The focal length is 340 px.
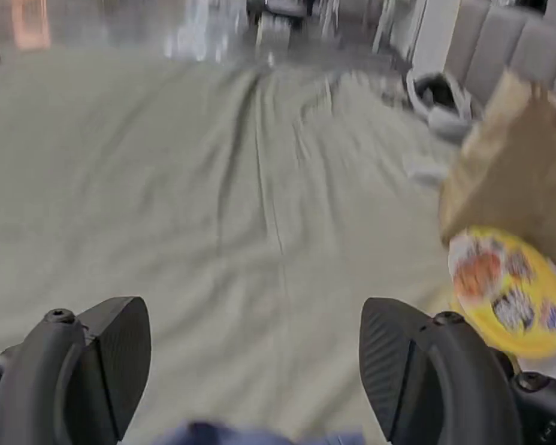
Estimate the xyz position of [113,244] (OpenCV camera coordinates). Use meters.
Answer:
(-0.189, 0.030, 0.367)

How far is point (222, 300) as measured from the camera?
348 mm

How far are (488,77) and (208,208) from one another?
79.7 cm

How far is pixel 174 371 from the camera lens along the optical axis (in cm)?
28.2

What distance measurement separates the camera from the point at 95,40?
2654mm

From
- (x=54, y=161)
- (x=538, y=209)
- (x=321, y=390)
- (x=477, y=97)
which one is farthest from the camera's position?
(x=477, y=97)

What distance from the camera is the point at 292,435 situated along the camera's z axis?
0.848 feet

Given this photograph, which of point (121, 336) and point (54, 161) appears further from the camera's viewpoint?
point (54, 161)

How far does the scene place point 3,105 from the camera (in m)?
0.535

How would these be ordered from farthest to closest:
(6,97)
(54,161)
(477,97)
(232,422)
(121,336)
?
(477,97) → (6,97) → (54,161) → (232,422) → (121,336)

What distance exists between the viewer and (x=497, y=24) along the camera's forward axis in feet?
2.209

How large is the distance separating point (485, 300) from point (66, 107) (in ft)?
2.490

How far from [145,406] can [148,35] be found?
3588 millimetres

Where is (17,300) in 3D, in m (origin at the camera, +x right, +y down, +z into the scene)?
(-0.263, 0.093, 0.282)

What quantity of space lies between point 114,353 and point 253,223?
37.3 centimetres

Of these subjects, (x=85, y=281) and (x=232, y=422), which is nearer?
(x=232, y=422)

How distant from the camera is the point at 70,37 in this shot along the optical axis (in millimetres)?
2667

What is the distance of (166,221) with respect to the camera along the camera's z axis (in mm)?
411

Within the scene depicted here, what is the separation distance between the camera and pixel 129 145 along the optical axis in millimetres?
512

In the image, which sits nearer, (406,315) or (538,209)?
(406,315)

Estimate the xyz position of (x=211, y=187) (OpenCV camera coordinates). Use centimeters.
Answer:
(-9.4, -4.8, 47.6)

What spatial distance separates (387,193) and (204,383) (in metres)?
0.399
